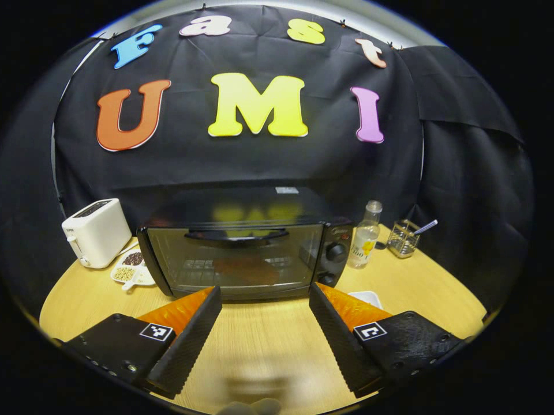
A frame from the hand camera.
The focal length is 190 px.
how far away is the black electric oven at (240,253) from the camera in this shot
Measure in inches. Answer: 9.8 in
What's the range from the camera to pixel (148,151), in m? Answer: 0.456 m
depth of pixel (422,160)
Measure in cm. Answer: 73.2 cm
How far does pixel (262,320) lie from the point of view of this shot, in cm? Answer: 26.1 cm
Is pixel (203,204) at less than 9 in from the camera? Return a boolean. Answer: false
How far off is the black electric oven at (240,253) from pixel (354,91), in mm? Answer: 773 mm
